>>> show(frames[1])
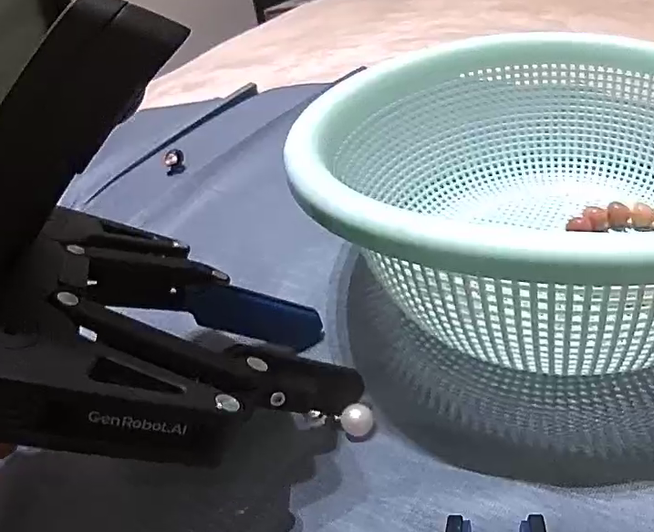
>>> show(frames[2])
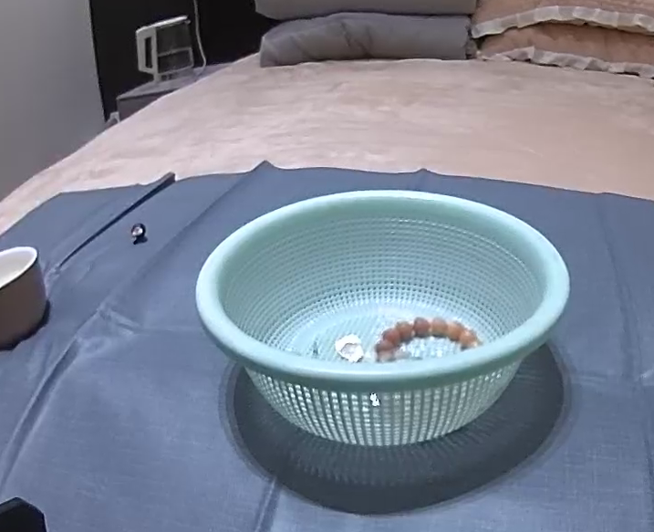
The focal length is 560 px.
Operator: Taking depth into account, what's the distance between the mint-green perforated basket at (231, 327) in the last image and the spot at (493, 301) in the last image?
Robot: Approximately 173 mm.
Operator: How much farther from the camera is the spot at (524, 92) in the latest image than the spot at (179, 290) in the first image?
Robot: 815 mm.
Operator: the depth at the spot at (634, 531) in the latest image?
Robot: Approximately 216 mm.
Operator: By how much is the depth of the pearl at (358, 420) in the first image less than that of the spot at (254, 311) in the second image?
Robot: 171 mm.
